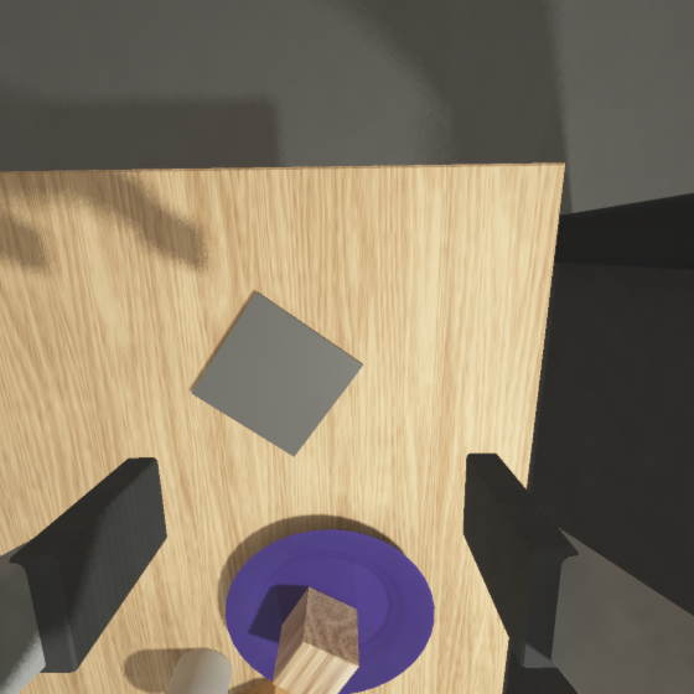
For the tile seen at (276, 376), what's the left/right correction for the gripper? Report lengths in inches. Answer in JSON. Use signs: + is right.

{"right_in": -1.7}

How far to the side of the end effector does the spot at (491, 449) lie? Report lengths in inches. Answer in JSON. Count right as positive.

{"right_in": 4.8}

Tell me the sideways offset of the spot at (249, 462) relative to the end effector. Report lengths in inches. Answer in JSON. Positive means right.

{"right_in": -2.7}

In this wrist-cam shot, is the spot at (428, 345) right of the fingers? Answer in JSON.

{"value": true}

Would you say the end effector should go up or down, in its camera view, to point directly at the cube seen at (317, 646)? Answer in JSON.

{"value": "down"}

